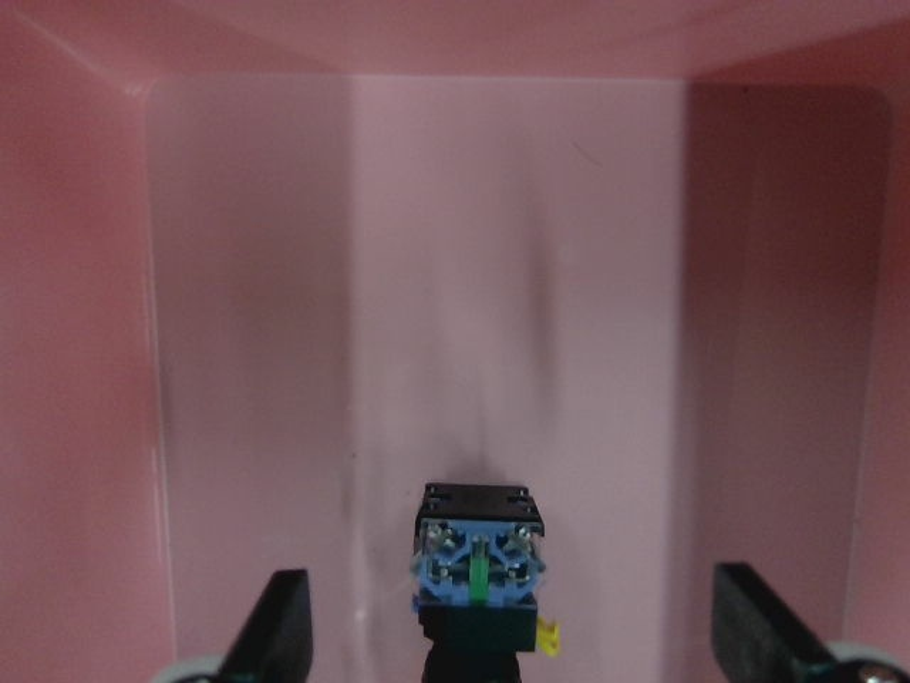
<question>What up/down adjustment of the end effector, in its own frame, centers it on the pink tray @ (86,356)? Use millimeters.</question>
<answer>Up by 54 mm</answer>
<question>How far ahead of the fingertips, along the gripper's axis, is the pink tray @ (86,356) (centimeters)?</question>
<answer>1.0 cm</answer>
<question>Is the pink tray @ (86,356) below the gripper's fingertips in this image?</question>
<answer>No</answer>
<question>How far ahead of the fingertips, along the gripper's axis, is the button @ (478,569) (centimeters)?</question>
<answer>1.7 cm</answer>
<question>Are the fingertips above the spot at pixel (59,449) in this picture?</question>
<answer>No</answer>
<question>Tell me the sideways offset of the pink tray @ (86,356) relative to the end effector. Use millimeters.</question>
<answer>Left by 106 mm</answer>
